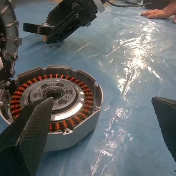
[request] Tell me the distance from the viewpoint to the spot at pixel [4, 94].
[reply] 13.0 cm
[request] The spot at pixel [148, 29] and the motor housing at [57, 106]: which of them is farther from the lens?
[reply] The spot at pixel [148, 29]
[request] Quick sanity check: the spot at pixel [1, 70] more than 30 cm out from the camera? (Y/N)
[reply] N
[request] Camera distance of the spot at pixel [52, 121]?
[reply] 11.7 cm
[request] How far is the motor housing at [57, 106] away from the spot at pixel [52, 121]?
[reply] 1.4 cm
[request] Distance of the spot at pixel [55, 85] from the lens?
[reply] 14.8 cm
